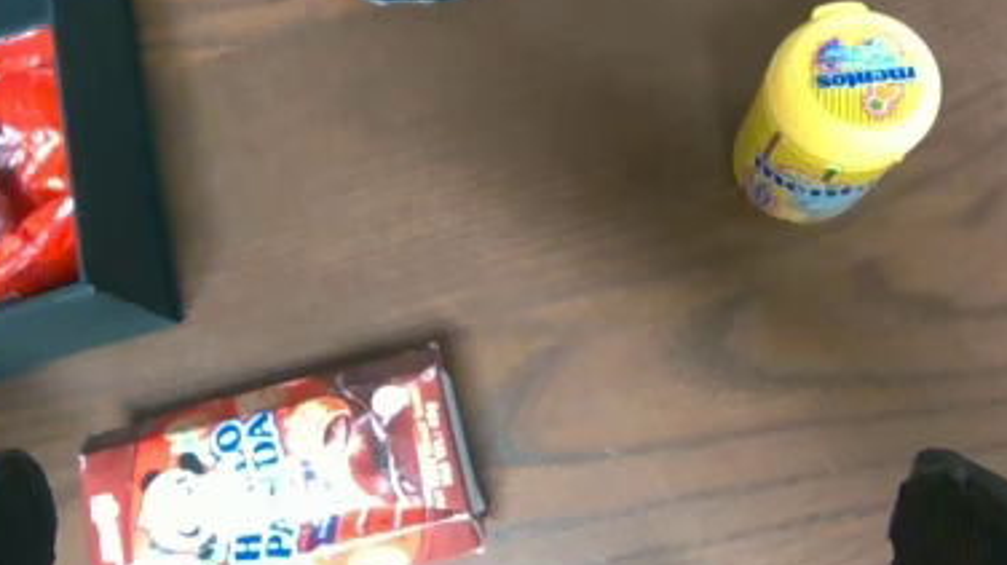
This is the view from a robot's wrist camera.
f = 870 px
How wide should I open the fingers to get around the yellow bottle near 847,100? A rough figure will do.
5 cm
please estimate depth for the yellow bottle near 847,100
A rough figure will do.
29 cm
